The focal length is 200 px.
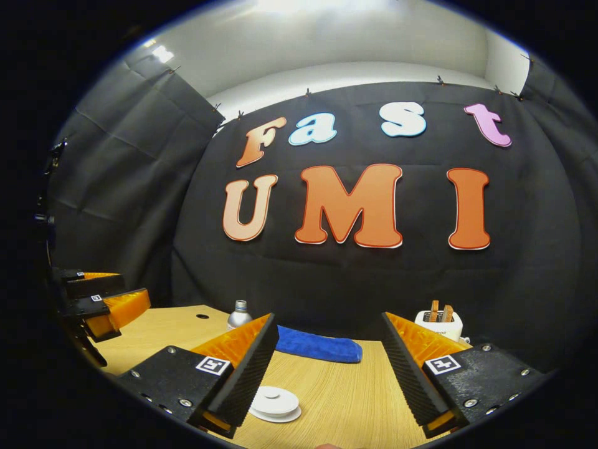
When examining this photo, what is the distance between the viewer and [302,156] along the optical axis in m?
0.77

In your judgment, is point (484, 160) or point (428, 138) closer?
point (484, 160)

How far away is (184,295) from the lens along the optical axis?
2.951ft

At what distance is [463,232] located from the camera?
427mm

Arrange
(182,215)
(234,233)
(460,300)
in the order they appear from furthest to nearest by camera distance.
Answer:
(182,215), (234,233), (460,300)

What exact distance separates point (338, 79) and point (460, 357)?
1.41 m

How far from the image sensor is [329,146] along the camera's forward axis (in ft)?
2.38

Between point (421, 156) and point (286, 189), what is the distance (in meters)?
0.51

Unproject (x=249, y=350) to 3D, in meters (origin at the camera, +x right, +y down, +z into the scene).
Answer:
(-0.032, 0.081, 0.091)

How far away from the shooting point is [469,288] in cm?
39.6

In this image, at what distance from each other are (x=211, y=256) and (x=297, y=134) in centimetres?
74.7

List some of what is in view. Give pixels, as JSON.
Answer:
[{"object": "white cup lid", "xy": [275, 401]}]

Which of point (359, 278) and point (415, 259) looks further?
point (359, 278)

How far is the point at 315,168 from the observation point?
72.1 centimetres

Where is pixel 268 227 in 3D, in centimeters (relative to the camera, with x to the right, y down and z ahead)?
(-11.9, 1.2, 75.6)

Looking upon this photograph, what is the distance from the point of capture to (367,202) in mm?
597

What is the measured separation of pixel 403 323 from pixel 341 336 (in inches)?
23.37

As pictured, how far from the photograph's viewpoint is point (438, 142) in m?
0.51
